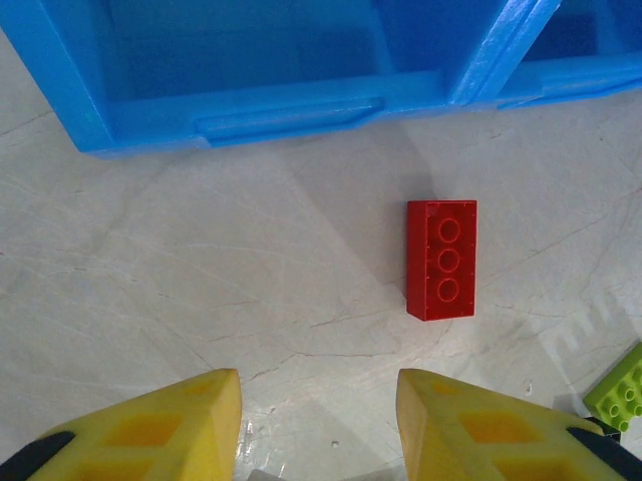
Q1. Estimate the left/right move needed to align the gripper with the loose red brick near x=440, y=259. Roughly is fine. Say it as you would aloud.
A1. Right by seven centimetres

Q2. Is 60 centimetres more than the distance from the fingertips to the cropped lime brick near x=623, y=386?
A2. Yes

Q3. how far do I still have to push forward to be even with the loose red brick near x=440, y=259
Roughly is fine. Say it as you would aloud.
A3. Twelve centimetres

